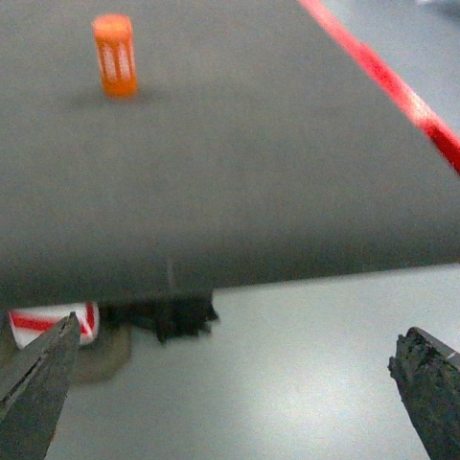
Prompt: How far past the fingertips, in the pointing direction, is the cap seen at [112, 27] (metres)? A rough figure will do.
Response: Depth-wise, along the approach, the cap seen at [112, 27] lies in front of the fingers by 0.42 m.

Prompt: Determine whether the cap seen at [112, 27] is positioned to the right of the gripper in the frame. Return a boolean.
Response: False

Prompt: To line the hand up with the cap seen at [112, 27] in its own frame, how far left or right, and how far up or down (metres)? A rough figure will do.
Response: To center the cap seen at [112, 27] on the tool axis, the gripper moves 0.10 m left and 0.06 m up.

